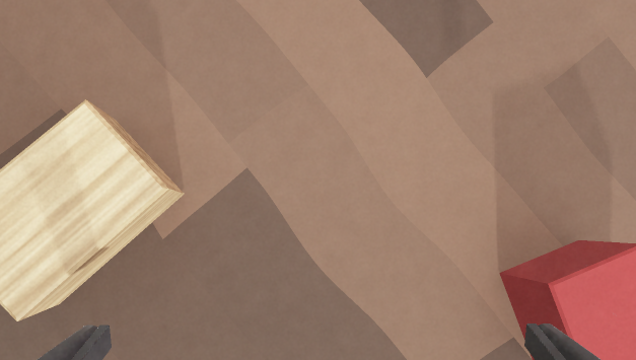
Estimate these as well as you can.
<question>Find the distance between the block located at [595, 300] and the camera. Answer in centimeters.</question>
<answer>about 13.8 cm</answer>
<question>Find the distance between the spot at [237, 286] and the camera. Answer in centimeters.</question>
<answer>about 15.7 cm</answer>
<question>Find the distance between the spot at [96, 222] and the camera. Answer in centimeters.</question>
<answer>about 12.6 cm</answer>
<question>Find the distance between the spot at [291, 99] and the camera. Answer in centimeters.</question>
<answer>about 16.3 cm</answer>
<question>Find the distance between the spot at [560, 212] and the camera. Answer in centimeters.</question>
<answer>about 17.0 cm</answer>
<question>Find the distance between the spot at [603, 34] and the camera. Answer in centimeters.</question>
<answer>about 17.7 cm</answer>
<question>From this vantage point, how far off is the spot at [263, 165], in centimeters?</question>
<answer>about 16.0 cm</answer>
